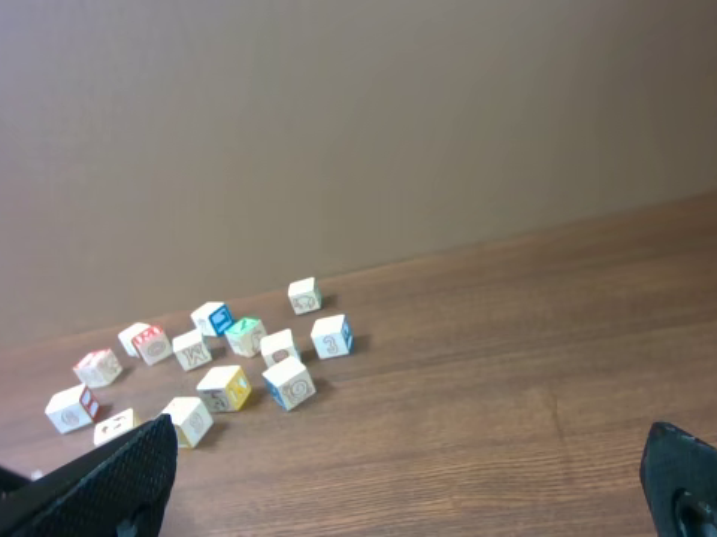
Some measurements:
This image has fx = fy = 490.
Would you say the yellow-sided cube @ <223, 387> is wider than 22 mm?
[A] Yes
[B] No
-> [A] Yes
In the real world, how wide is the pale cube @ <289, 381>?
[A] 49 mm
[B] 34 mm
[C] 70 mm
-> [B] 34 mm
